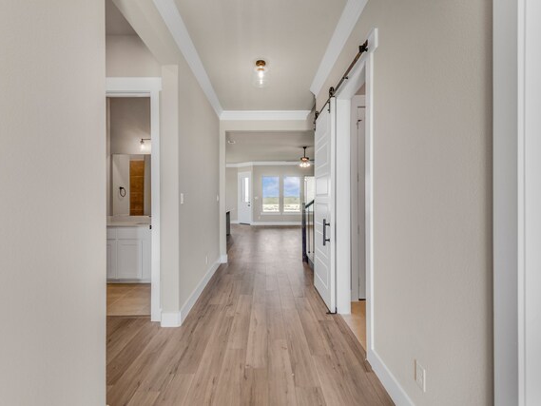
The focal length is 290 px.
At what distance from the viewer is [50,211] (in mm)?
1045

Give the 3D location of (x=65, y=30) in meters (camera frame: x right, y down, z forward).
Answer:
(-0.82, -0.68, 1.12)

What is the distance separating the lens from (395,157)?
1.62 meters

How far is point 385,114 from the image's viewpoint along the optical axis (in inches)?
68.7

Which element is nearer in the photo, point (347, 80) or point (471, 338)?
point (471, 338)

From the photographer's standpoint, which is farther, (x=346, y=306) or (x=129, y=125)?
(x=129, y=125)

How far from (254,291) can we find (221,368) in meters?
1.69

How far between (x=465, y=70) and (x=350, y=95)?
1.78m

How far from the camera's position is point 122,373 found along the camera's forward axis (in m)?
1.92

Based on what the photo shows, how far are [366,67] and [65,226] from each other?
2.02m

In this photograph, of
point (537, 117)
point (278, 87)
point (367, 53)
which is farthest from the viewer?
point (278, 87)

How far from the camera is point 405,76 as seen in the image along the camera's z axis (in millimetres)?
1505

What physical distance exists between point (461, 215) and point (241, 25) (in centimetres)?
237

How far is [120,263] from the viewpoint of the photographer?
381 centimetres

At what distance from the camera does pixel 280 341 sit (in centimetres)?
237

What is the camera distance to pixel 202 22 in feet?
8.10

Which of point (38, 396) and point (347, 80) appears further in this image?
point (347, 80)

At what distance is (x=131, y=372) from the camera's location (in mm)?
1934

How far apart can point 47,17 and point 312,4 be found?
1894 mm

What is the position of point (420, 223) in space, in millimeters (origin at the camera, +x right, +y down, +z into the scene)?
(712, 100, 1373)

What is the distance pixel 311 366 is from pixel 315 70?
311cm

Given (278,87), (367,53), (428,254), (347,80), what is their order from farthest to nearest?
(278,87), (347,80), (367,53), (428,254)

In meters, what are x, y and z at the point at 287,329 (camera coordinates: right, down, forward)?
(0.15, 1.15, 2.60)
